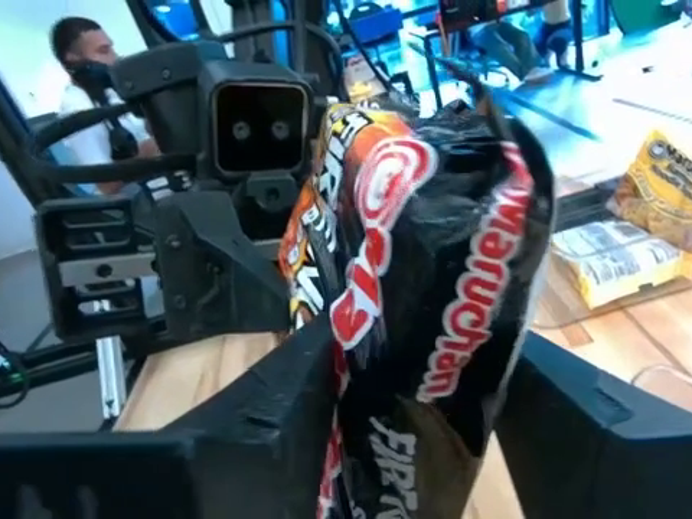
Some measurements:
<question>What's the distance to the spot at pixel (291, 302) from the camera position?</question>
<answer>~13.3 centimeters</answer>
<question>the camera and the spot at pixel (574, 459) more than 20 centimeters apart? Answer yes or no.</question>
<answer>no</answer>
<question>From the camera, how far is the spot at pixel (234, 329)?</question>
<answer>~17.3 centimeters</answer>
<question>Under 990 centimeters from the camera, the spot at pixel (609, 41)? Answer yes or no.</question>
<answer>yes</answer>
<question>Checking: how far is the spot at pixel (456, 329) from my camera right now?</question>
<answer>~7.0 centimeters</answer>
